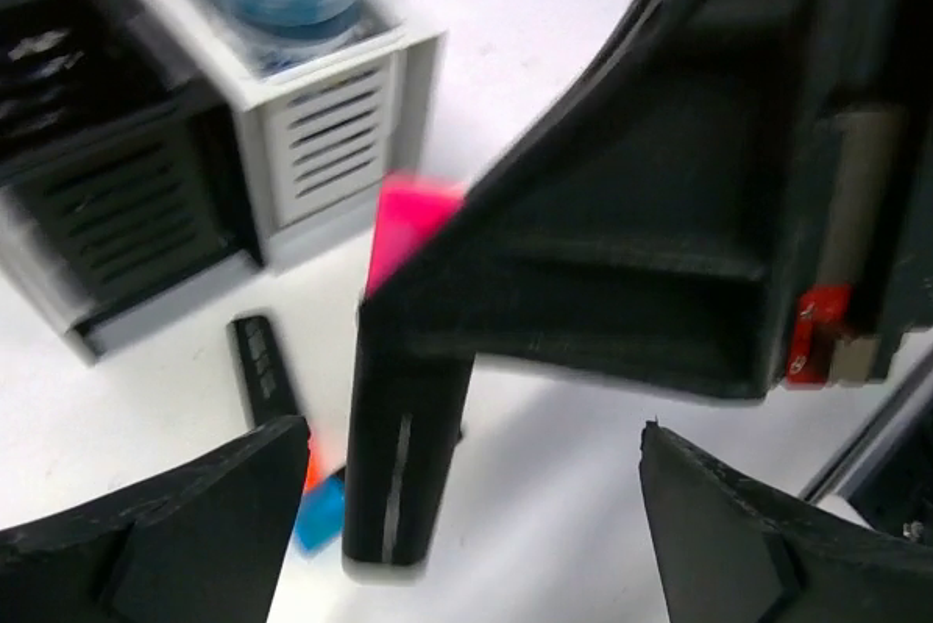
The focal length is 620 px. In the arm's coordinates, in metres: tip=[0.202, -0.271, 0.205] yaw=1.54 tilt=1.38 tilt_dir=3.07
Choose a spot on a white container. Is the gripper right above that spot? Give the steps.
White container: at (326, 124)
Where the gripper would land: (399, 571)
Offset right in the picture ≈ -0.062 m
Offset up in the picture ≈ 0.197 m
Picture right, in the arm's axes = (cos(yaw), sin(yaw)) = (cos(1.54), sin(1.54)) = (0.031, 1.000)
Picture up, in the arm's axes = (-sin(yaw), cos(yaw)) = (-1.000, 0.031)
Move = offset right × picture right + offset up × picture up = -0.062 × (0.031, 1.000) + 0.197 × (-1.000, 0.031) = (-0.199, -0.056) m
New position = tip + move = (0.202, -0.271) + (-0.199, -0.056) = (0.003, -0.327) m
Length of the move = √((-0.199)² + (-0.056)²) = 0.207 m
Lined up (within 0.02 m)? 0.207 ≥ 0.02, so no
